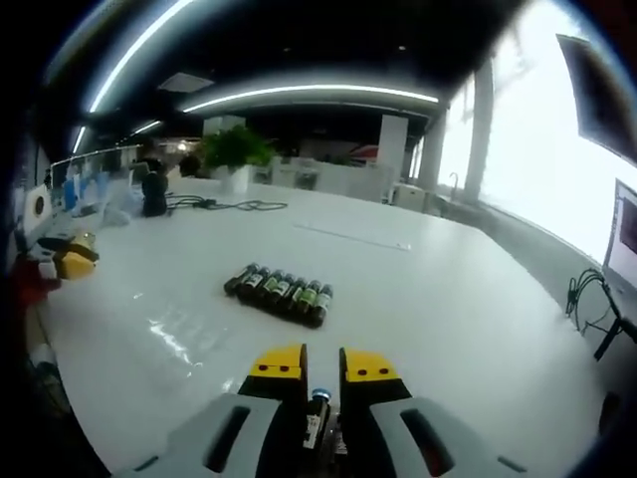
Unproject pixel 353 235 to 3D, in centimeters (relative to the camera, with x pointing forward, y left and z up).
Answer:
(52.7, -6.3, 2.4)

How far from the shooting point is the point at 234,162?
789mm

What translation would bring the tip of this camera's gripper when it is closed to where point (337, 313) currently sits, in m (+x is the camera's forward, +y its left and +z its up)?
(0.124, 0.000, -0.029)

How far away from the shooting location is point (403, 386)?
68 millimetres

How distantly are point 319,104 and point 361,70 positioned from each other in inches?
67.93

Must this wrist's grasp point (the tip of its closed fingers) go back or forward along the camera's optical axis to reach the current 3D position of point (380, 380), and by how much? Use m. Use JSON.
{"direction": "back", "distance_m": 0.053}

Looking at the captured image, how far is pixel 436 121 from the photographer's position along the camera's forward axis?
3.820 m

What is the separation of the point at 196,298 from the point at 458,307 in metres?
0.388

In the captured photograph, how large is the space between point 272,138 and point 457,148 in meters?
4.543

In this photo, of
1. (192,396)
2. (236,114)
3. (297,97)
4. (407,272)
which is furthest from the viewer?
(236,114)

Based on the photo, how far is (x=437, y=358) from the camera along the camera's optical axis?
0.622 feet

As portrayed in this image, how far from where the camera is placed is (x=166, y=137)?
13.195 feet

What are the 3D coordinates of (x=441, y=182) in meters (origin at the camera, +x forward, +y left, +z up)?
(3.354, -2.070, 1.147)

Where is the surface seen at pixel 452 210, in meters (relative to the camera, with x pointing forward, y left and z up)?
(1.480, -1.001, 0.279)

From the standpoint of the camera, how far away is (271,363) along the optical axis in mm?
80

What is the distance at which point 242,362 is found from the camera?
0.161 metres

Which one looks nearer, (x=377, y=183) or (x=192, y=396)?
(x=192, y=396)

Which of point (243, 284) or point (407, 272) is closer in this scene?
point (243, 284)

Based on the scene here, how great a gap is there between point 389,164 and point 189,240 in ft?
17.442

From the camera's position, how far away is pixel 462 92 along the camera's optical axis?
2.159 metres

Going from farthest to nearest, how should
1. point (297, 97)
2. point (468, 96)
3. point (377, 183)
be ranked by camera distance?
point (297, 97) → point (468, 96) → point (377, 183)

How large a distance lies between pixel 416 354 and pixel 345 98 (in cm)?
511.2

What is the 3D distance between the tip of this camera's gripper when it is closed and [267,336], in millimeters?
113

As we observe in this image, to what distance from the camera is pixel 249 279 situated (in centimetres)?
26.3

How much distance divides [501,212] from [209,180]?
2.227m

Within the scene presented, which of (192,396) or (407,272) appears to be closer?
(192,396)

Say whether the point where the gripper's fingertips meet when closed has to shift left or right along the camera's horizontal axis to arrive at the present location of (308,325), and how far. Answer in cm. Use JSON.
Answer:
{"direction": "left", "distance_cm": 3.5}
